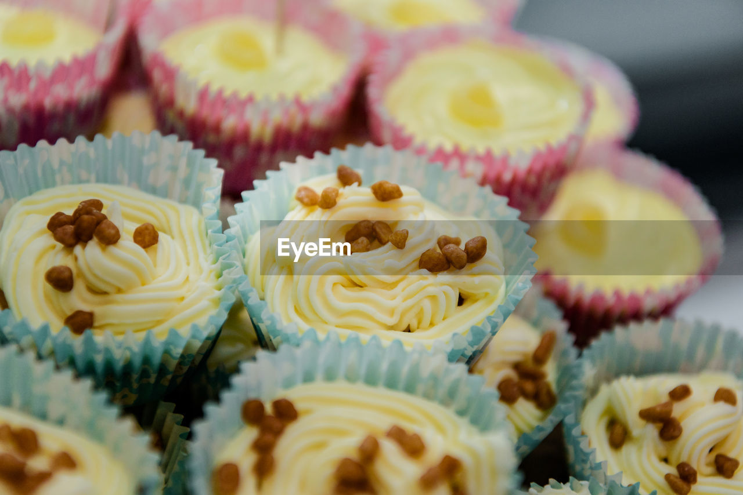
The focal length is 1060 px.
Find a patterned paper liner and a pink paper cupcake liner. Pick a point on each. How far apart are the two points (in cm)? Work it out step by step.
Patterned paper liner: pixel (397, 173), depth ≈ 26.0 cm
Pink paper cupcake liner: pixel (491, 164), depth ≈ 28.4 cm
Gap in the image plane ≈ 2.6 cm
Depth gap = 28.4 − 26.0 = 2.4 cm
Total distance = √(gap in the image plane² + depth gap²) = √(2.6² + 2.4²) = 3.5 cm
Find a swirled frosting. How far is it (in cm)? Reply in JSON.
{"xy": [377, 270], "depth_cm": 23.0}
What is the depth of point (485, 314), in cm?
22.8
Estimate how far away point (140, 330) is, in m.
0.217
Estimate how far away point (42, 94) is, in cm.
27.0
